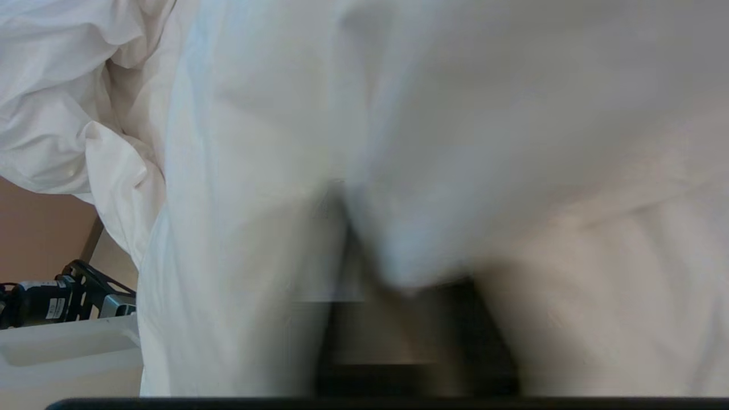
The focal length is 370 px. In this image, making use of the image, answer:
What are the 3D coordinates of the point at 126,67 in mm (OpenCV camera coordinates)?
(-297, -173, 454)

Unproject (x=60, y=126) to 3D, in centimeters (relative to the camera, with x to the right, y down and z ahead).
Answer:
(-32.6, -8.6, 38.9)

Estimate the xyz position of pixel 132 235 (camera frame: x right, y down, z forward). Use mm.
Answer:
(-267, 33, 419)

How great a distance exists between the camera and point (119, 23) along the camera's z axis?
0.427m

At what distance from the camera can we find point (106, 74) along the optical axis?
433 millimetres

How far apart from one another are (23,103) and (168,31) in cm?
17.5

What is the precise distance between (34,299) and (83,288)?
3.12 inches

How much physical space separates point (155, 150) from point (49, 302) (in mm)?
517

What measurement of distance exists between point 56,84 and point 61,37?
0.051 metres

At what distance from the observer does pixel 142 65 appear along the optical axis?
18.63 inches

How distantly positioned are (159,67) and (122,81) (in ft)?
0.160

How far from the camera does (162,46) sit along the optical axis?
46.5 cm

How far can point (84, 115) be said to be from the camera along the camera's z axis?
0.411m

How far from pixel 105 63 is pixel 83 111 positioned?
64mm

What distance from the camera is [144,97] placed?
0.467 metres

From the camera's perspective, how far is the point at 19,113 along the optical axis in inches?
14.80

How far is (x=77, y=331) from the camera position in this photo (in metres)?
0.516

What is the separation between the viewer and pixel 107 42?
1.386ft
